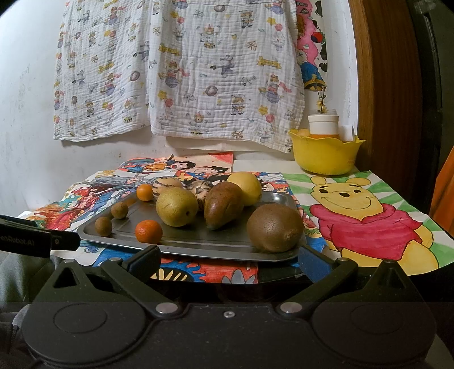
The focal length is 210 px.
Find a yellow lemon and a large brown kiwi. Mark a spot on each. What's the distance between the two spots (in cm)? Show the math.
Yellow lemon: at (248, 182), depth ≈ 32.7 cm
Large brown kiwi: at (275, 227), depth ≈ 19.7 cm
Offset in the image plane ≈ 5.2 cm
Depth offset = 32.7 - 19.7 = 13.0 cm
Straight-line distance = sqrt(offset in the image plane^2 + depth offset^2) = sqrt(5.2^2 + 13.0^2) = 14.0 cm
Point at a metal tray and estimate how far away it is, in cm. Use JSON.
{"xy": [229, 242], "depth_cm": 25.2}
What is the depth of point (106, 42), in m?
0.530
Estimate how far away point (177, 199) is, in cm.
26.5
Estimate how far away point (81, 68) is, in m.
0.563
